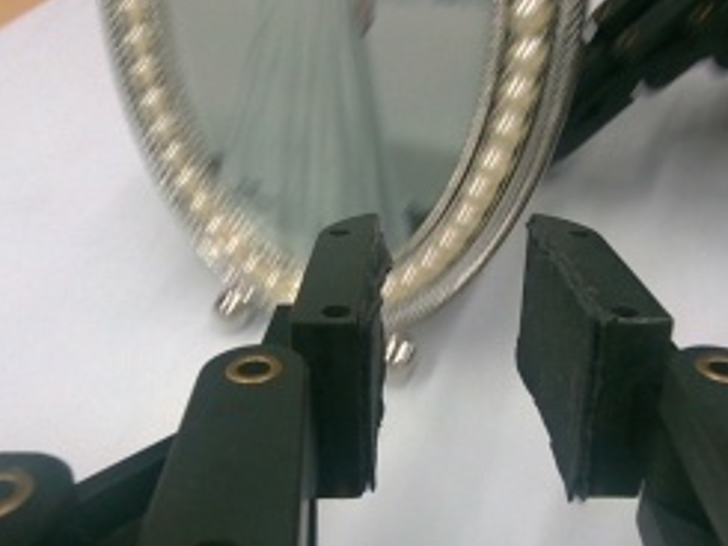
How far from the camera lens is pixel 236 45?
0.183 meters

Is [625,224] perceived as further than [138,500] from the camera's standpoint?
Yes

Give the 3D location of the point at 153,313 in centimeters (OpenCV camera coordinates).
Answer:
(-6.9, 1.4, 21.8)

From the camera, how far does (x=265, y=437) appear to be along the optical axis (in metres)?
0.066

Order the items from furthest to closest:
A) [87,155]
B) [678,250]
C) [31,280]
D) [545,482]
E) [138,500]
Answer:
[87,155], [31,280], [678,250], [545,482], [138,500]

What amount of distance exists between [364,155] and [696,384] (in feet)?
0.380

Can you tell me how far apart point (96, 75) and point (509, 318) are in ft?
0.816

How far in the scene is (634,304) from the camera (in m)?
0.074

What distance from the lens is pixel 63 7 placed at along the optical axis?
39.1 centimetres

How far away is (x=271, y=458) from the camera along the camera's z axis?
0.063 metres

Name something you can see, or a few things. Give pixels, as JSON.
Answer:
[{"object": "oval mirror", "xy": [331, 78]}]

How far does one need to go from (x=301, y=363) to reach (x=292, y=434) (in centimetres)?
1.3

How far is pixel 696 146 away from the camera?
23.5cm

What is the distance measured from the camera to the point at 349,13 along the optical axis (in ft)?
0.529

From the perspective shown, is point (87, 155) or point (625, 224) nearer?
point (625, 224)

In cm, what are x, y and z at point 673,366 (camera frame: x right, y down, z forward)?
(3.5, 1.1, 6.9)

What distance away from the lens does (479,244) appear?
154mm

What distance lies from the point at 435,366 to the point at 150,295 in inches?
4.01
